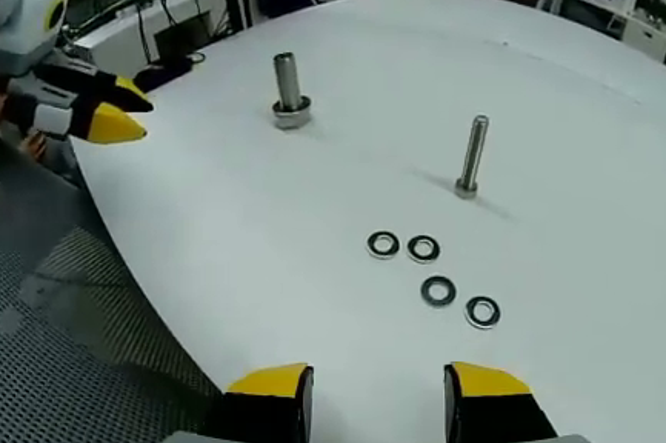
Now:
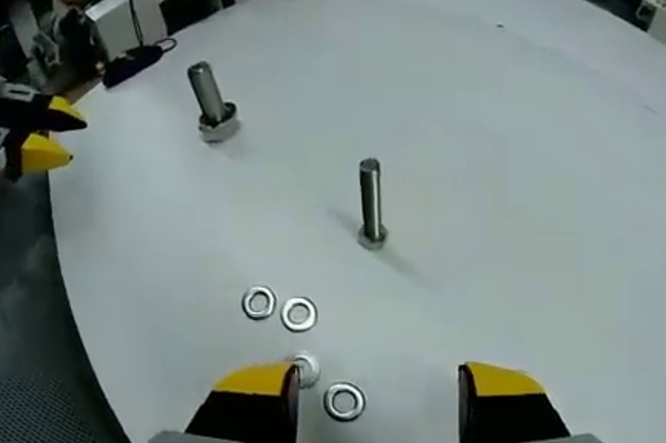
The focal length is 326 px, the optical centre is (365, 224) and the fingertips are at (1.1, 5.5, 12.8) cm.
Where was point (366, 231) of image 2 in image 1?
[463, 182]
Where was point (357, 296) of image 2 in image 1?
[467, 232]
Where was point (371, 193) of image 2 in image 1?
[477, 146]
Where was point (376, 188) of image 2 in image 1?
[481, 142]
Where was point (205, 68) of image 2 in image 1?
[290, 57]
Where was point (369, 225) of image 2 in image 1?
[468, 176]
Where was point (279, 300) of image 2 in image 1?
[401, 241]
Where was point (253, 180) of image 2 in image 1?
[341, 155]
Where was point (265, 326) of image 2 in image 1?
[394, 263]
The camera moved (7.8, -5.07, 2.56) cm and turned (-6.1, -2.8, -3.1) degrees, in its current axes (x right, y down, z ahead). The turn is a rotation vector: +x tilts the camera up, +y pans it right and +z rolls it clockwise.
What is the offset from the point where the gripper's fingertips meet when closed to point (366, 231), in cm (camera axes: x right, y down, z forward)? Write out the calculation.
Match in image 1: (463, 182)
Lens distortion: small
Corrected for the turn = (463, 182) rotated by (6.1, 2.8, 3.1) degrees = (486, 151)
Parallax in x = 486 - 366 = 120 px
Pixels from centre = 486 - 365 = 121 px
Depth = (focal length * move right - pixels from centre * move ahead) / parallax = (326 * 7.8 - 121 * 2.56) / 120 = (2542.8 - 309.76) / 120 = 2233.04 / 120 = 18.6 cm
Right of the camera = (x - centre x) * depth / focal length = (366 - 365) * 18.6 / 326 = 0.1 cm
Down from the camera = (y - centre y) * depth / focal length = (231 - 224) * 18.6 / 326 = 0.4 cm
Offset = (right, down, depth) - fingertips = (0.1, 0.4, 18.6) - (1.1, 5.5, 12.8) = (-1.0, -5.1, 5.8) cm
Would closing now pinch that exact spot? no
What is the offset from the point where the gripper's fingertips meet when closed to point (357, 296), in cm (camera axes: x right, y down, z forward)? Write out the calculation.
Match in image 1: (467, 232)
Lens distortion: small
Corrected for the turn = (467, 232) rotated by (6.1, 2.8, 3.1) degrees = (485, 203)
Parallax in x = 485 - 357 = 128 px
Pixels from centre = 485 - 365 = 120 px
Depth = (focal length * move right - pixels from centre * move ahead) / parallax = (326 * 7.8 - 120 * 2.56) / 128 = (2542.8 - 307.2) / 128 = 2235.6 / 128 = 17.5 cm
Right of the camera = (x - centre x) * depth / focal length = (357 - 365) * 17.5 / 326 = -0.4 cm
Down from the camera = (y - centre y) * depth / focal length = (296 - 224) * 17.5 / 326 = 3.9 cm
Offset = (right, down, depth) - fingertips = (-0.4, 3.9, 17.5) - (1.1, 5.5, 12.8) = (-1.5, -1.6, 4.7) cm
Would closing now pinch that exact spot? no
